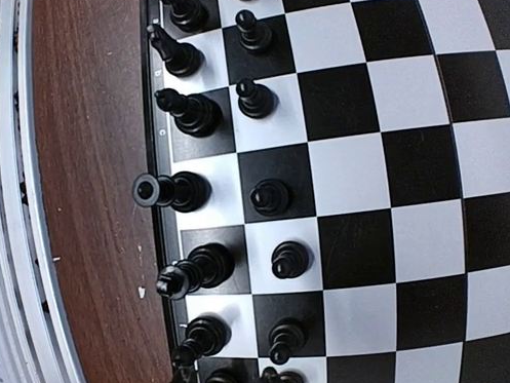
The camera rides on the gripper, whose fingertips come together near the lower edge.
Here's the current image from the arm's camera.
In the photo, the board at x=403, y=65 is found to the right of the gripper.
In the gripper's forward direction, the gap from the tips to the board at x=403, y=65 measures 0.078 meters.
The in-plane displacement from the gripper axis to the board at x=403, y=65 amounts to 0.077 meters right and 0.087 meters up.
